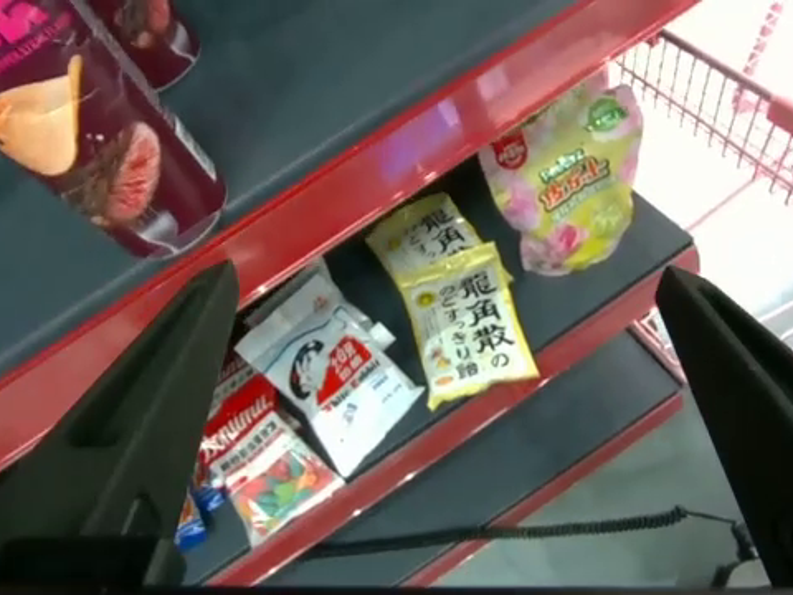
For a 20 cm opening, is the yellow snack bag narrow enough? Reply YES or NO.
YES

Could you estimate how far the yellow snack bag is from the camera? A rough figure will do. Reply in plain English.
In camera coordinates, the yellow snack bag has a depth of 65 cm.

